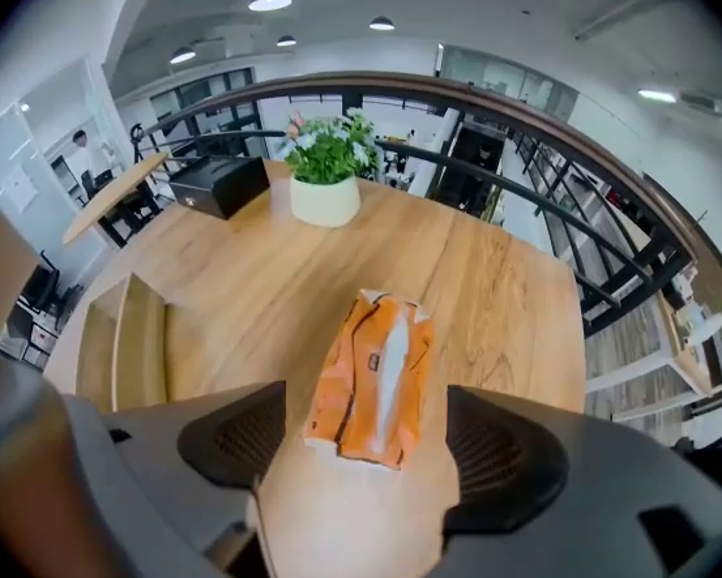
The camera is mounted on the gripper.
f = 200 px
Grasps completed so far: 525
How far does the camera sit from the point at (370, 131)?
It's 26.0 cm away.

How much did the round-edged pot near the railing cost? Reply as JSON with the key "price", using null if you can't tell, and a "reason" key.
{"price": null, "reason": "The price can't be told from the photo."}

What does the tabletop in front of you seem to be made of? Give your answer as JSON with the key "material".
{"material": "wood"}

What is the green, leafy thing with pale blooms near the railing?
A potted plant with flowers

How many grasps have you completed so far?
525 grasps

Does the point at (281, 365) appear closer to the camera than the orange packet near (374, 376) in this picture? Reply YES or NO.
NO

